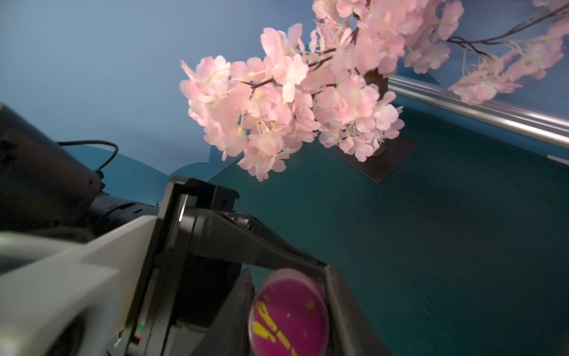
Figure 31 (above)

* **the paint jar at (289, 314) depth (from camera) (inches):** 2.5
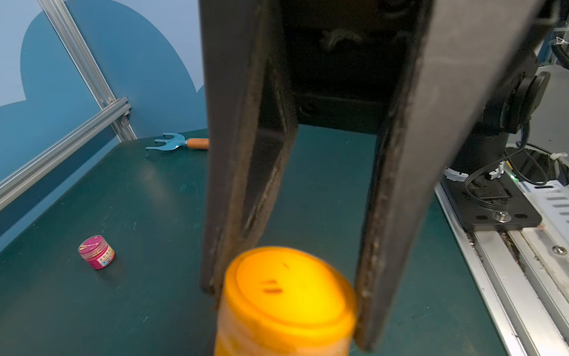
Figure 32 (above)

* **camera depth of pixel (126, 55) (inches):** 23.4
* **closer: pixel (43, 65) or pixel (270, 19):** pixel (270, 19)
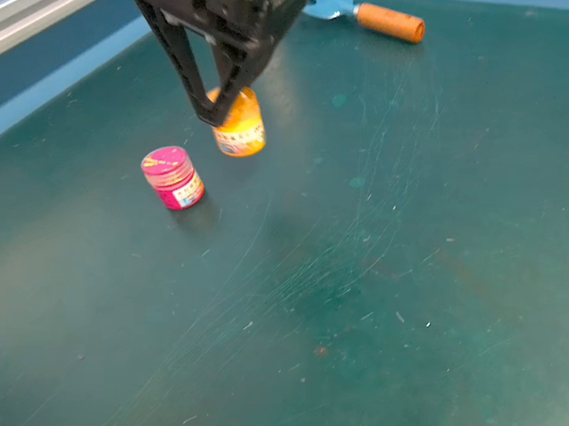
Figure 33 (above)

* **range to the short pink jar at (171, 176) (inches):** 13.2
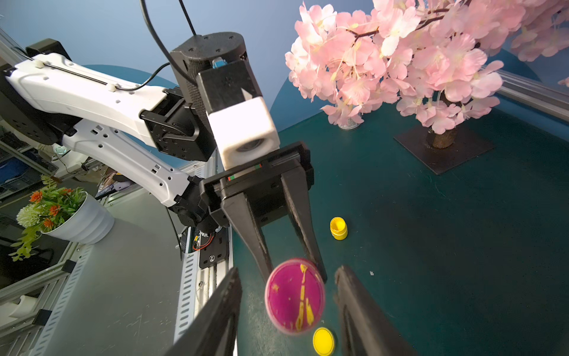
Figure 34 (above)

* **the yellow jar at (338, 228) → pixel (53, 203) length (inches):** 30.6
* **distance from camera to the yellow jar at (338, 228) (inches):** 16.1
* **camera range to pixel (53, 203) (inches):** 22.1
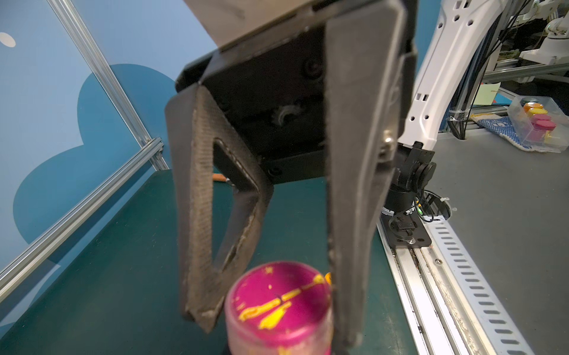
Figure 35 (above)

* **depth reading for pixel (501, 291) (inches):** 11.7
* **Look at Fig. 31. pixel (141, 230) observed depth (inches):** 4.0
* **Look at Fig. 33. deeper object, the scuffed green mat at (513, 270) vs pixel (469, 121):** pixel (469, 121)
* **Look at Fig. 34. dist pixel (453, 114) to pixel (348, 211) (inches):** 10.3
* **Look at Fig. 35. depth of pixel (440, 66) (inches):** 11.2
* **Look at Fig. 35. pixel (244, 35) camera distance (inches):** 3.1
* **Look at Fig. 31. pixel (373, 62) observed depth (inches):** 8.9
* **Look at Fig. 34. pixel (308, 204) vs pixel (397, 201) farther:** pixel (397, 201)
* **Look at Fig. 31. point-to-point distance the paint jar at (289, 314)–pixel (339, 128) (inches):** 8.2
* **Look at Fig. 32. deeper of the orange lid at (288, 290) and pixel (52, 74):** pixel (52, 74)
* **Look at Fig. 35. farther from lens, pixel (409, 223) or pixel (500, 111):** pixel (500, 111)
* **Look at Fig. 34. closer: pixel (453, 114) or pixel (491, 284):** pixel (453, 114)
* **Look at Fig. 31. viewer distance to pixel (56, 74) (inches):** 17.0
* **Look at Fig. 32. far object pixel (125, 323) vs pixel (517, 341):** pixel (125, 323)
